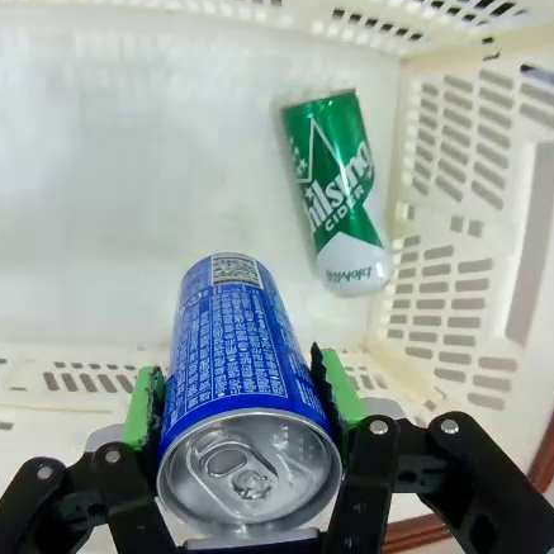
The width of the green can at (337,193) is five centimetres.
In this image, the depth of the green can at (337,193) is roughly twenty-eight centimetres.
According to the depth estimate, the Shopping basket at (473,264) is twenty-four centimetres from the camera.
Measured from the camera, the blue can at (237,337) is fifteen centimetres away.
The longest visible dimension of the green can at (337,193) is thirteen centimetres.
